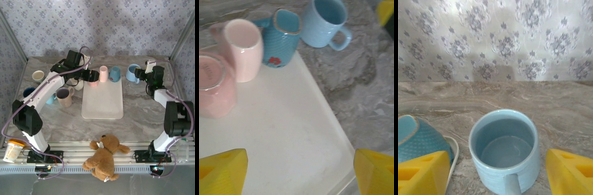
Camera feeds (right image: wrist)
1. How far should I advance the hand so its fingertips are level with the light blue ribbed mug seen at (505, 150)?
139mm
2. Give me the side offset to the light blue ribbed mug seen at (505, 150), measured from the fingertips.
right: 16mm
